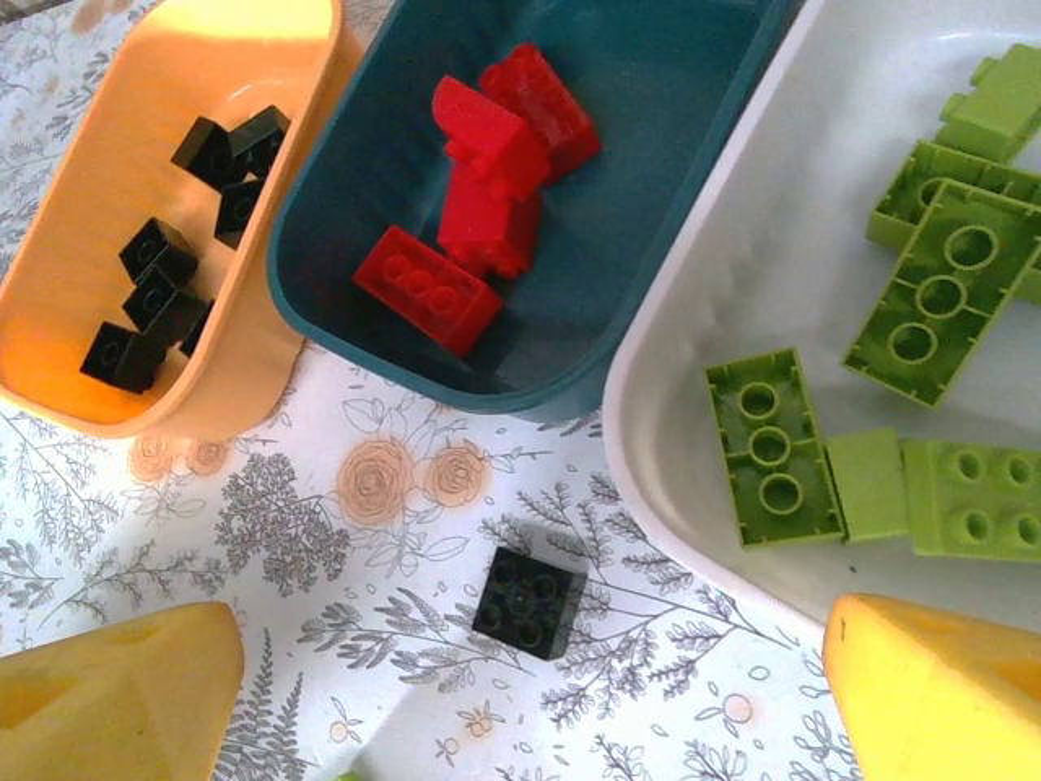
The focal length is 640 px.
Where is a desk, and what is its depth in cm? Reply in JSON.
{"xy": [391, 488], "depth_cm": 28.4}
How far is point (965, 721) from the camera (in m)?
0.066
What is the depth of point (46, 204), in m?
0.333
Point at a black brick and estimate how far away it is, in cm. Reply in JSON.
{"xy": [531, 601], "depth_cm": 22.7}
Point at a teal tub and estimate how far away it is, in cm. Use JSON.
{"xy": [683, 98], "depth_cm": 28.4}
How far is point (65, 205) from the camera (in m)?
0.341
